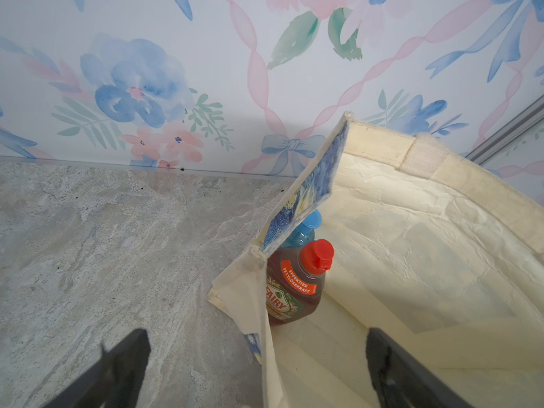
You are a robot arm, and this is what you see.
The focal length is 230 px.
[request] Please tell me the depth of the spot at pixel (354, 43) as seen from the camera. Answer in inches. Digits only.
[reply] 14.6
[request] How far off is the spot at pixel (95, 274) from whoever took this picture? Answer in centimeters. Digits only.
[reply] 32.3
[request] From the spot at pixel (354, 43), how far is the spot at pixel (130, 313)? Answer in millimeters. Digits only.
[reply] 511
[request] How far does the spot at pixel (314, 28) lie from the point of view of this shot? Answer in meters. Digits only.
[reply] 0.343
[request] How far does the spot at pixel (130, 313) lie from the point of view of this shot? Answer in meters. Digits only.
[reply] 0.312
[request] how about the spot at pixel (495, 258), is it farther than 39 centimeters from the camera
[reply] Nope.
